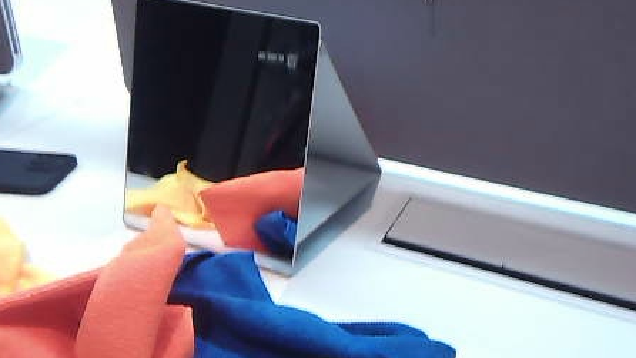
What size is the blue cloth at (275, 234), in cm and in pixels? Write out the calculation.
Physical span ≈ 4.4 cm
Endpoints: (275, 211), (275, 254)
Span in the image = 254 - 211 = 43 px
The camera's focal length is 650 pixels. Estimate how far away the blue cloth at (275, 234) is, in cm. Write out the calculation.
Depth = focal length · physical span / span in the image = 650 · 4.4 / 43 = 66.5 cm
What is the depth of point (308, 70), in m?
0.561
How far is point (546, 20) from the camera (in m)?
0.618
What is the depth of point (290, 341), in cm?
47.8
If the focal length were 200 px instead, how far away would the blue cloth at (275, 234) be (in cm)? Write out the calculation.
Depth = focal length · physical span / span in the image = 200 · 4.4 / 43 = 20.5 cm
